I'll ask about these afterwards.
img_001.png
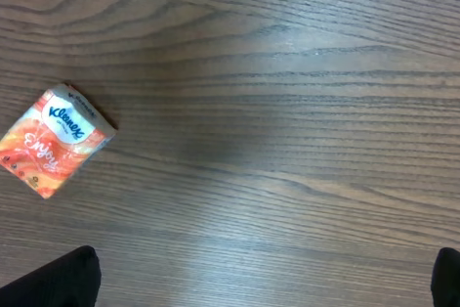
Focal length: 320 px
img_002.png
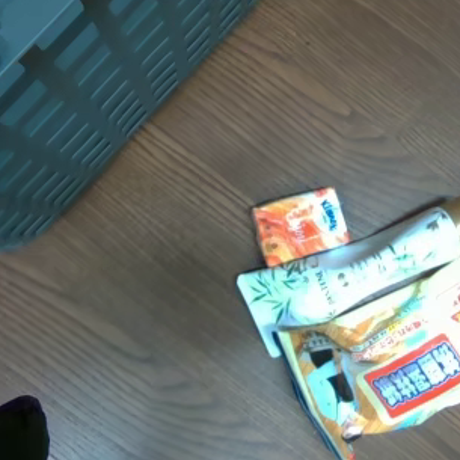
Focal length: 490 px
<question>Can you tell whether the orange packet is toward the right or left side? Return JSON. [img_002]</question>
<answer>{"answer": "right"}</answer>
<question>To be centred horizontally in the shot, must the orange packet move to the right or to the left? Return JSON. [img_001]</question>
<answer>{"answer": "right"}</answer>
